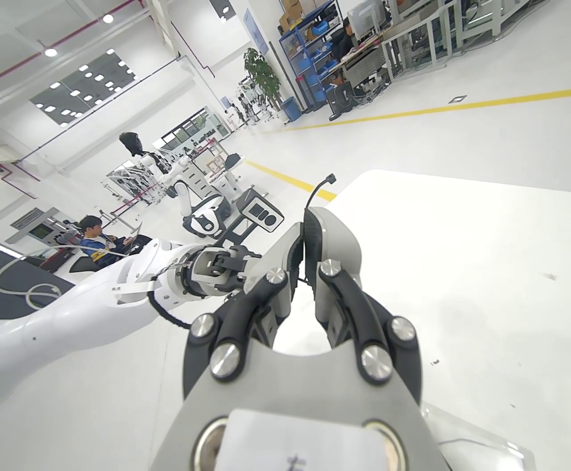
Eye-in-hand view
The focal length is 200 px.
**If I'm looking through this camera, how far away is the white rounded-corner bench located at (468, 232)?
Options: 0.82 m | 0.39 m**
0.39 m

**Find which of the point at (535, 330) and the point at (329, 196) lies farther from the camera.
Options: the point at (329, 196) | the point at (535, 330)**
the point at (329, 196)

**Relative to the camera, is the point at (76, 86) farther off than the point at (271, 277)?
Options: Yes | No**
Yes

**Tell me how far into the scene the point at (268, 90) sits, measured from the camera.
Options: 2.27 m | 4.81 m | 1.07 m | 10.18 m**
4.81 m

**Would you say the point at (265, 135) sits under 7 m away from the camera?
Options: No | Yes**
Yes

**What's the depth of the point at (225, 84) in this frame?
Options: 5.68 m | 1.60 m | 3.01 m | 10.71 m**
5.68 m

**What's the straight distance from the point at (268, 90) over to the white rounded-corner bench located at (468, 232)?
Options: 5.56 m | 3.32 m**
5.56 m

